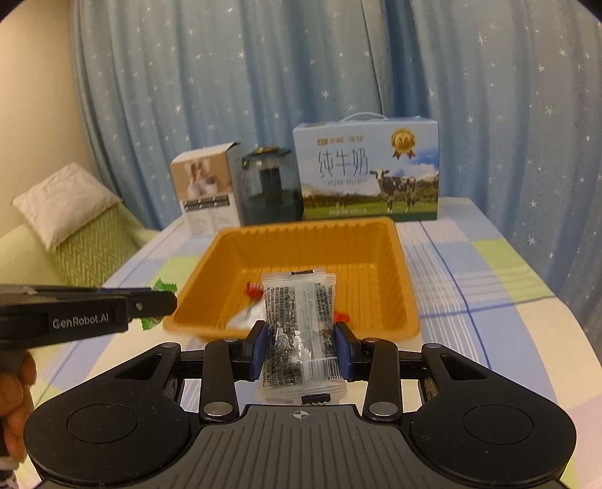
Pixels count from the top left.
how far between the point at (315, 213) and the orange tray at (399, 271)
Say it as you would aloud. -> Eleven inches.
Find out if the cushion at (64, 203) is farther than 20 inches from the camera -> Yes.
what is distance of the orange tray at (399, 271) to the camera
Say it as you would aloud. -> Twelve inches.
Which has the larger depth value, the point at (175, 53) or the point at (315, 213)? -> The point at (175, 53).
From where this photo was taken, how far away is the point at (330, 124)? Say it as you would aloud. -> Nineteen inches.
